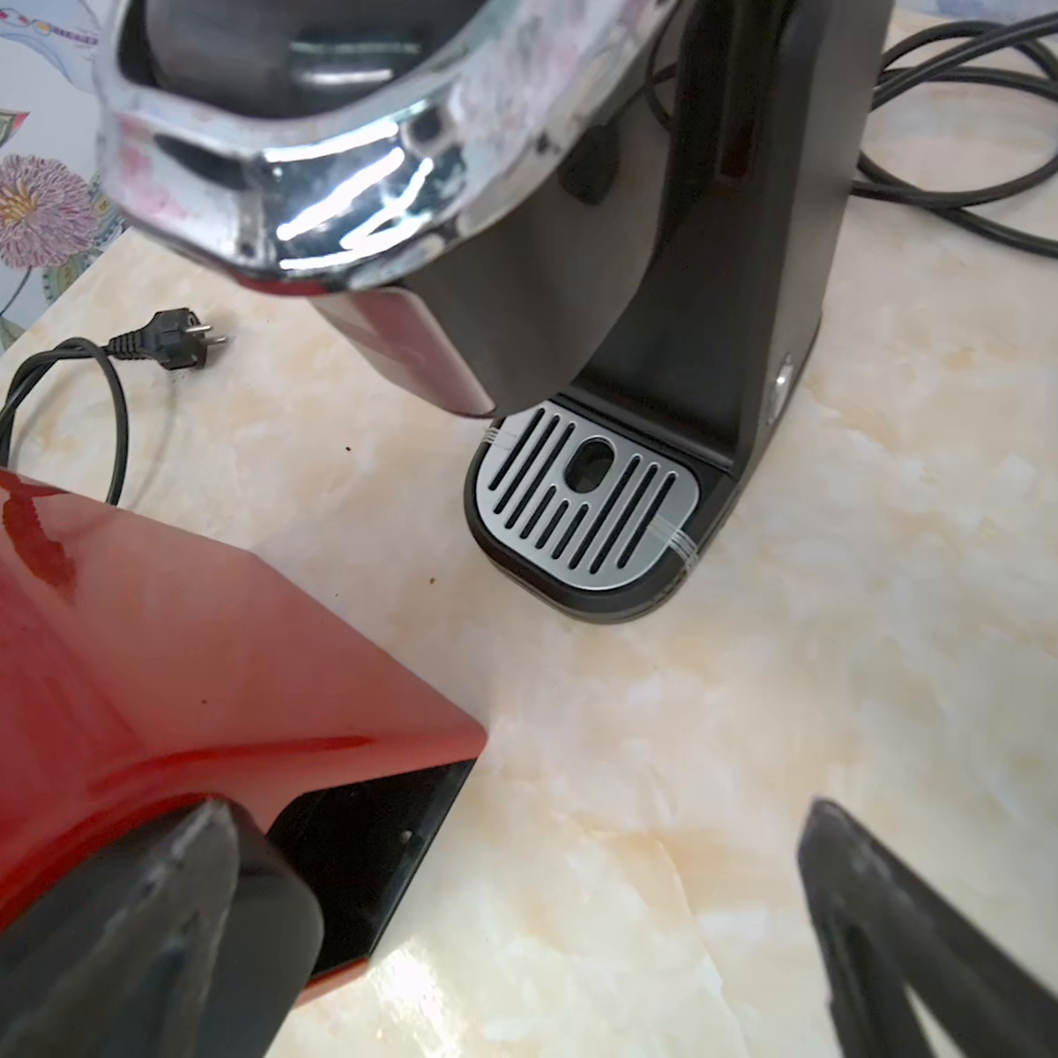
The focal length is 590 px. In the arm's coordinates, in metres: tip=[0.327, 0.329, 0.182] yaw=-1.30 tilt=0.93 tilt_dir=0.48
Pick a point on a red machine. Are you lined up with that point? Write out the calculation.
Red machine: pixel (57, 659)
Going straight down, the gripper lands at: (626, 823)
Gap right in the picture ≈ -0.106 m
Gap up in the picture ≈ 0.033 m
Picture right, in the arm's axes = (cos(yaw), sin(yaw)) = (cos(-1.30), sin(-1.30)) = (0.267, -0.964)
Picture up, in the arm's axes = (-sin(yaw), cos(yaw)) = (0.964, 0.267)
Move = gap right × picture right + gap up × picture up = -0.106 × (0.267, -0.964) + 0.033 × (0.964, 0.267) = (0.004, 0.111) m
Target = tip + move = (0.327, 0.329) + (0.004, 0.111) = (0.331, 0.440) m
Distance to move = √(0.004² + 0.111²) = 0.111 m
Lined up (within 0.02 m)? 0.111 ≥ 0.02, so no
